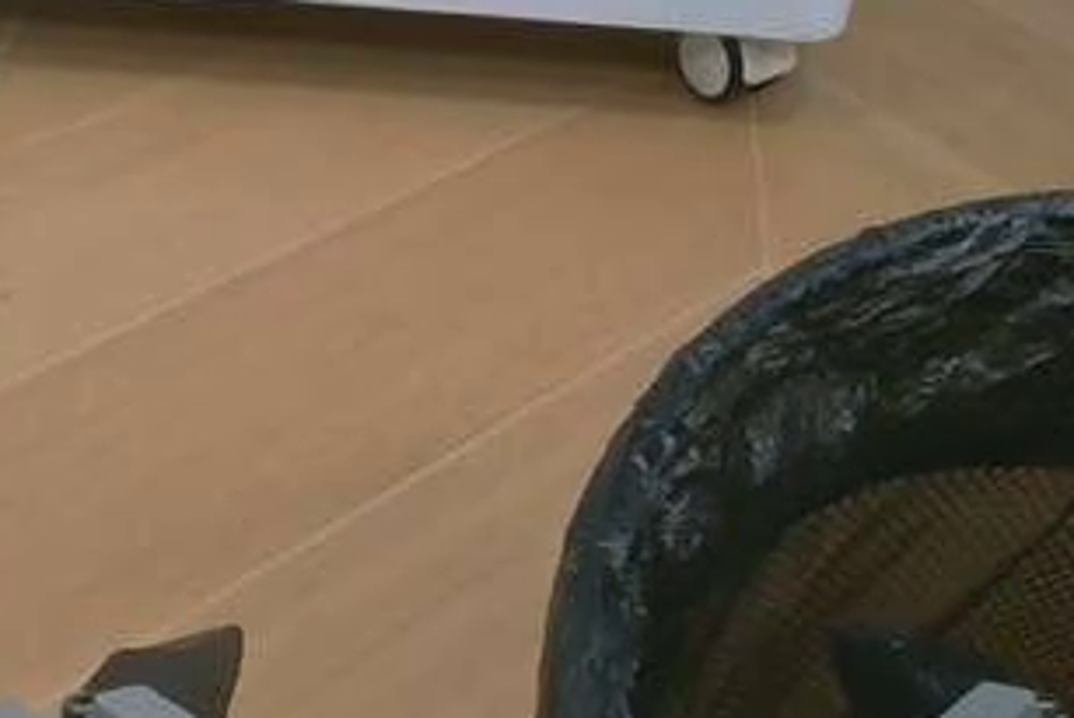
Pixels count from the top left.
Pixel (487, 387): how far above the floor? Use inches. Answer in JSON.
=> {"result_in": 0.0}
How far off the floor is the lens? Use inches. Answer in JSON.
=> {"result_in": 17.2}
